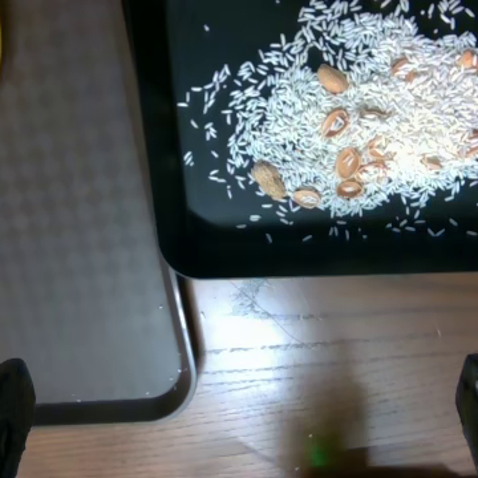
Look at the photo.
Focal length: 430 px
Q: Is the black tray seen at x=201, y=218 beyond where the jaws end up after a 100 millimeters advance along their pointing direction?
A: Yep.
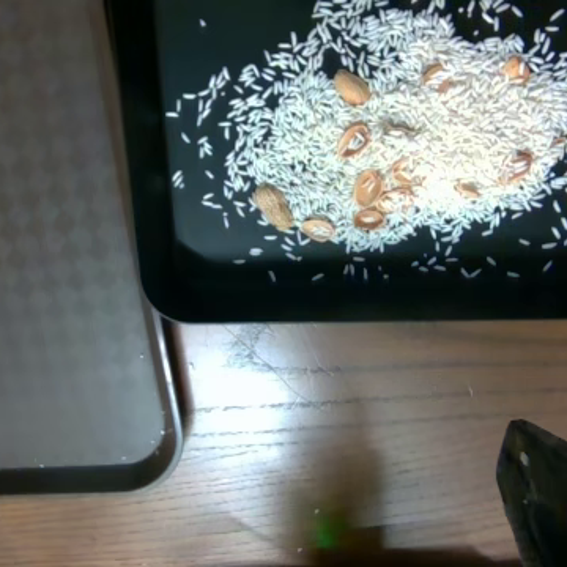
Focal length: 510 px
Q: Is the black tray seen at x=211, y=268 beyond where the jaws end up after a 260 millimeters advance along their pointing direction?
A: Nope.
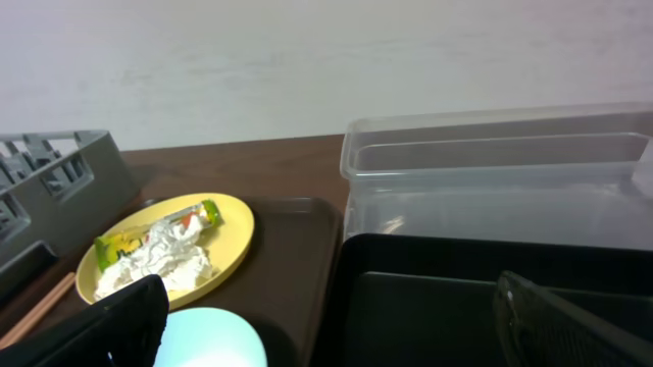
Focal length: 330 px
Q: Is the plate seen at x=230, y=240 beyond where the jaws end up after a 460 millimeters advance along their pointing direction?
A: Nope.
